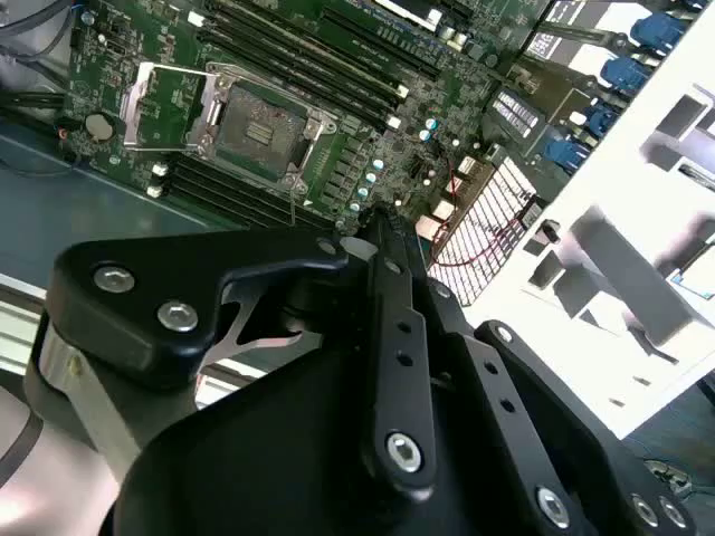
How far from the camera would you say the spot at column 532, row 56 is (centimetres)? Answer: About 28.7 centimetres.
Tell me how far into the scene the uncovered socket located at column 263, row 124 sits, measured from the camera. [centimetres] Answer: 33.4 centimetres, roughly.
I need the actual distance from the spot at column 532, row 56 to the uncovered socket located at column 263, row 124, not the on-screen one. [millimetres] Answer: Approximately 194 millimetres.
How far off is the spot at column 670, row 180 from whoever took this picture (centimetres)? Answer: 36.2 centimetres, roughly.
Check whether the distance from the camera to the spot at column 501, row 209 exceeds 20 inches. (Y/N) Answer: N
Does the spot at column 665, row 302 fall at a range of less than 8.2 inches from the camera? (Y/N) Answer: N
